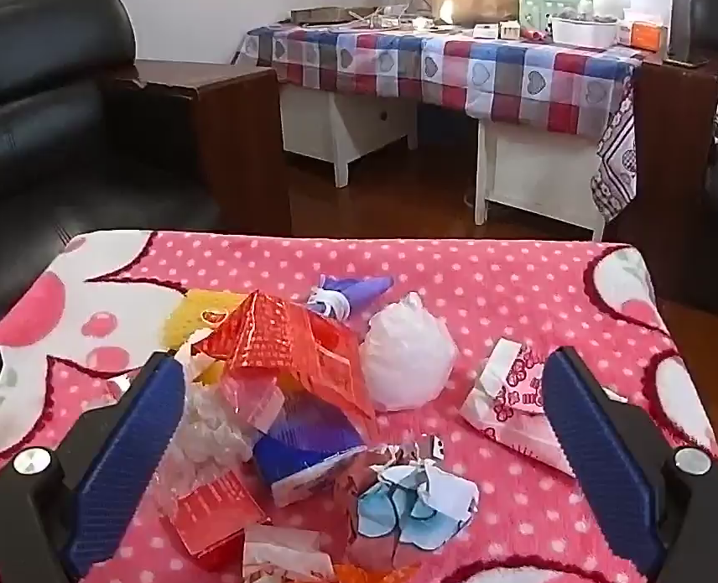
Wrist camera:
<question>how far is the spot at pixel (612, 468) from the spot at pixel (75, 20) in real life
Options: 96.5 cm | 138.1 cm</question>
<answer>138.1 cm</answer>
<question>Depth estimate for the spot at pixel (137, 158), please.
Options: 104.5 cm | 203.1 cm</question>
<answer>104.5 cm</answer>
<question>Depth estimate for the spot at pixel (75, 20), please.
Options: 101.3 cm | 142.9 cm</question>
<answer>101.3 cm</answer>
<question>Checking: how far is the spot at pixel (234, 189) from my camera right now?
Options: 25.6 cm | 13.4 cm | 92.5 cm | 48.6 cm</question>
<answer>92.5 cm</answer>
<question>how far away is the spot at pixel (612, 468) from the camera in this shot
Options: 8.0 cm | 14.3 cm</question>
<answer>8.0 cm</answer>
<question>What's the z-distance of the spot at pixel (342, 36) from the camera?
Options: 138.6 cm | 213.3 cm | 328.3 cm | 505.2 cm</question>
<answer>138.6 cm</answer>
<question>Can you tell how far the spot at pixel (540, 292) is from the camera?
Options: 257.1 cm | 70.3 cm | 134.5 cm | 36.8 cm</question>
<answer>36.8 cm</answer>
